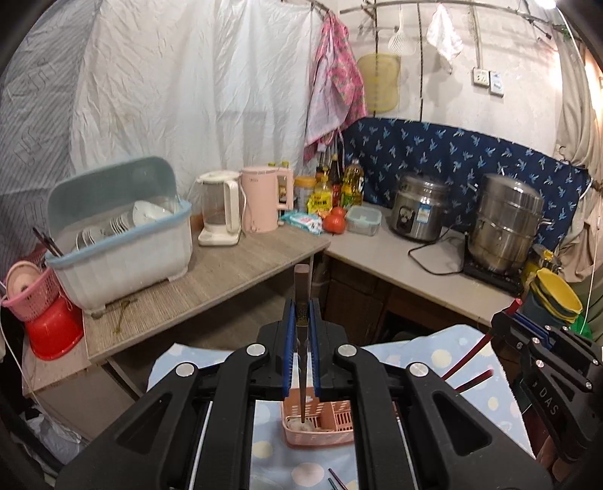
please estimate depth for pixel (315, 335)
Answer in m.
0.093

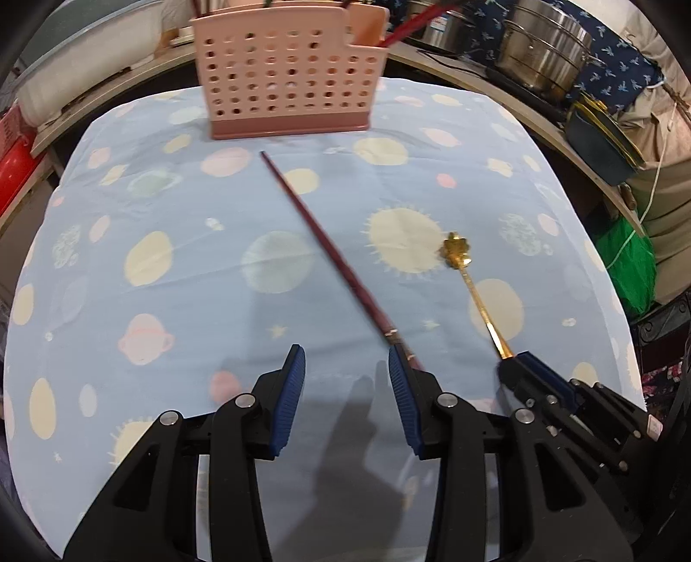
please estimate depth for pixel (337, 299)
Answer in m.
0.163

